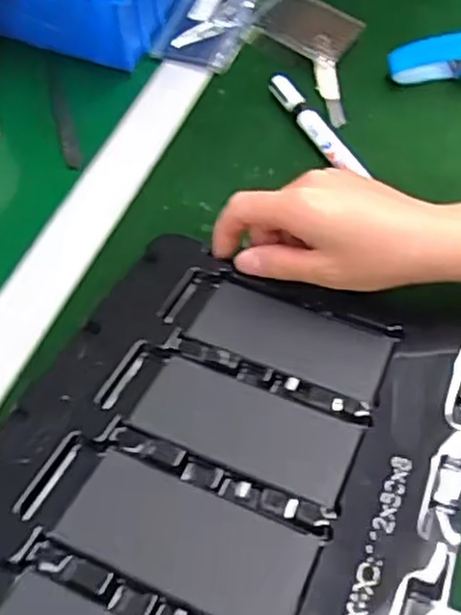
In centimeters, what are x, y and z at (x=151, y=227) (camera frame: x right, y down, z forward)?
(-5.3, -5.6, 49.3)

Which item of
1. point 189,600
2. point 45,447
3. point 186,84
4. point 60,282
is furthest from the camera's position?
point 186,84

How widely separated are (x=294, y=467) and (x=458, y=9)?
1.394 ft

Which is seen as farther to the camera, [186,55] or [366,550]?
[186,55]

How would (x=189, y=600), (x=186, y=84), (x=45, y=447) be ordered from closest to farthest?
(x=189, y=600), (x=45, y=447), (x=186, y=84)

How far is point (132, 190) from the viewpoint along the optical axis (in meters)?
0.517

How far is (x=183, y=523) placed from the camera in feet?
1.129

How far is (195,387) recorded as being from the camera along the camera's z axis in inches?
15.48

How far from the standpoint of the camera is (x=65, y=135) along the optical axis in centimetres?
53.4

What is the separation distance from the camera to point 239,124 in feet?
1.731

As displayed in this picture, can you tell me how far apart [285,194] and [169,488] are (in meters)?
0.167

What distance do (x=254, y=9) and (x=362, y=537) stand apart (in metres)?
0.425

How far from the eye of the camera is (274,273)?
0.429 metres

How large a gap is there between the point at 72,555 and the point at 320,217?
203 mm

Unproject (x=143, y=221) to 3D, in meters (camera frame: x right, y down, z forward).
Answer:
(-0.059, -0.060, 0.497)

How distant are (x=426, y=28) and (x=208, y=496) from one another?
0.427 metres

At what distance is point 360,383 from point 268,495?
8.0cm

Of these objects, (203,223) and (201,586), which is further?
(203,223)

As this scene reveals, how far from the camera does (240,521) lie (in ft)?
1.131

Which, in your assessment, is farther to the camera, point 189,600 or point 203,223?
point 203,223

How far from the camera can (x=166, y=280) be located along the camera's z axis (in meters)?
0.440

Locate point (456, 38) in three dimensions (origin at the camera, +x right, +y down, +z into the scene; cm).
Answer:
(17.0, -20.2, 50.6)

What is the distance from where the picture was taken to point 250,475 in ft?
1.185
